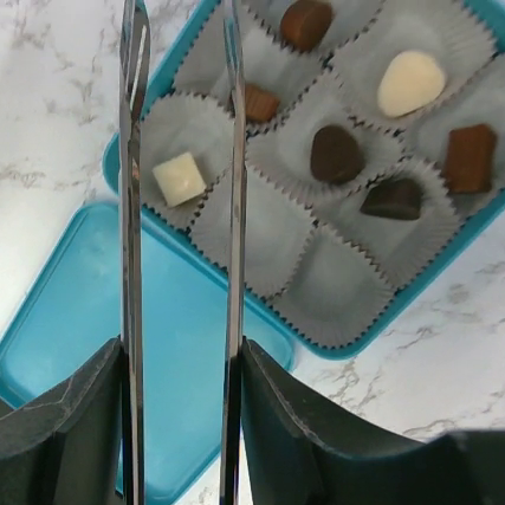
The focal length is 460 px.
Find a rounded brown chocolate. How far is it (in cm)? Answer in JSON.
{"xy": [337, 160], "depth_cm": 26.7}
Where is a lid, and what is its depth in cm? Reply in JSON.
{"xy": [69, 313], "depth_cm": 35.6}
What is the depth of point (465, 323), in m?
0.29
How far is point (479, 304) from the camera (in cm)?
28.7
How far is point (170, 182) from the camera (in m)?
0.29
